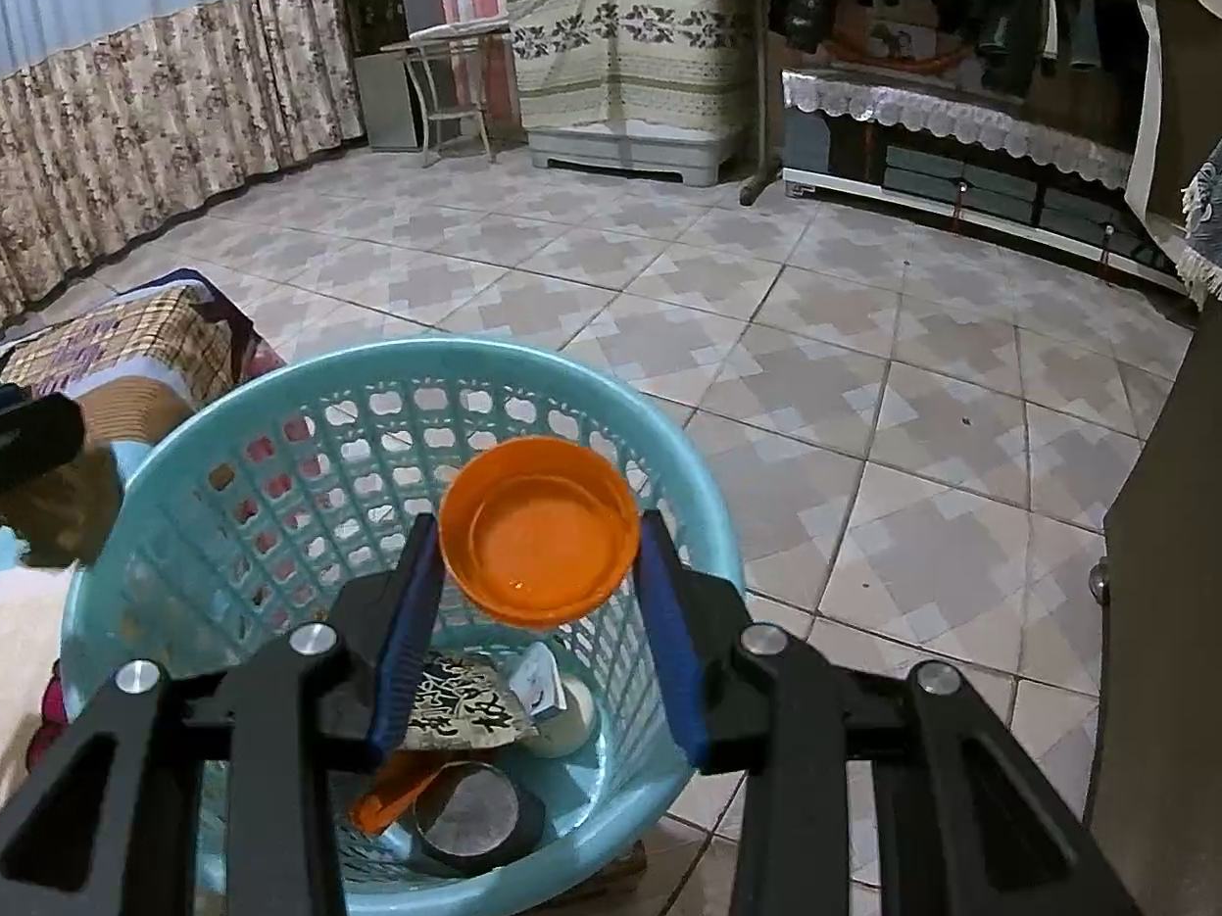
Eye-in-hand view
The span of the orange lid from edge to edge is 4.1 cm.
Checking the light blue plastic basket against the orange lid, the farther from the camera turns out to be the light blue plastic basket.
The wad has a depth from the camera of 12.3 cm.
